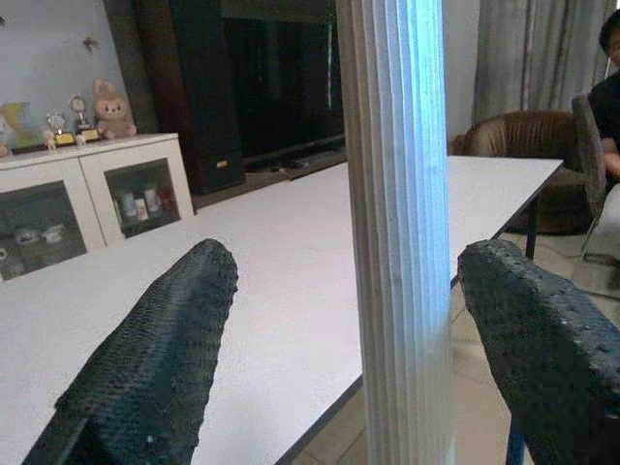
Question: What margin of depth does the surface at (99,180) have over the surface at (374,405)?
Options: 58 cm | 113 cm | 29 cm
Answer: 113 cm

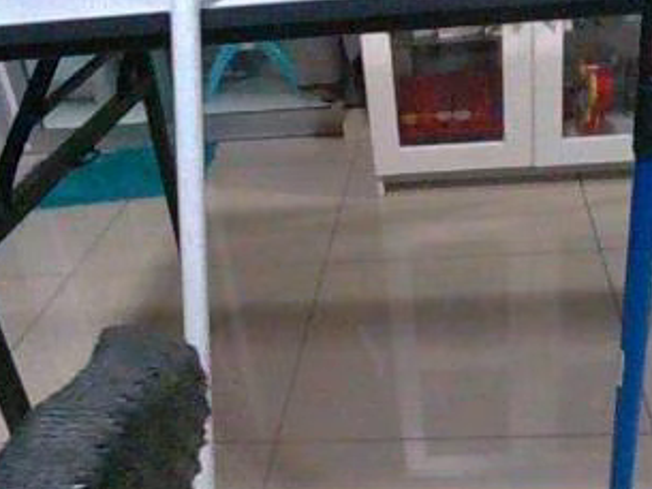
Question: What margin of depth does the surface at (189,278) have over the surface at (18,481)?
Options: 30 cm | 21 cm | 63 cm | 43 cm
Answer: 63 cm

